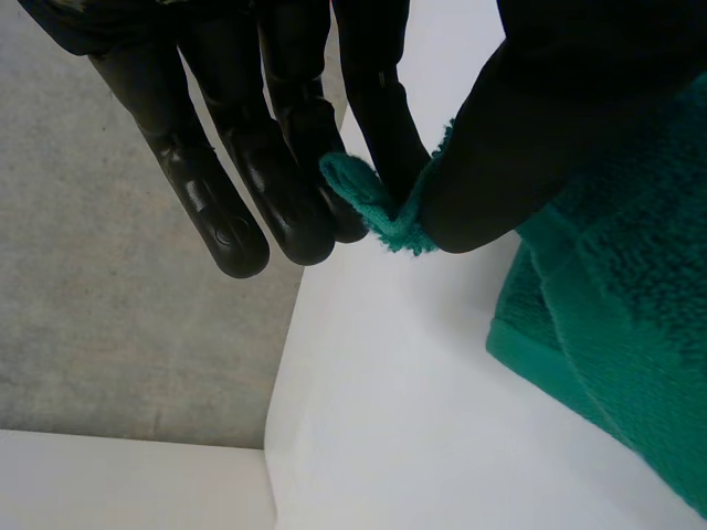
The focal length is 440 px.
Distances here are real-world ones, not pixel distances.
the point at (499,266)–the point at (44,207) distance	49 centimeters
the point at (38,494) z-depth	40 centimeters
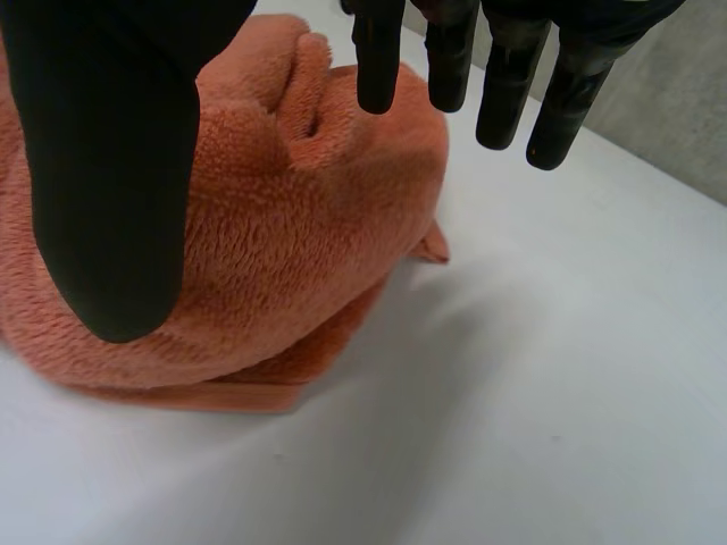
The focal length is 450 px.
the point at (634,59)–the point at (701,174) distance	17 centimeters
the point at (718,206) z-depth	52 centimeters
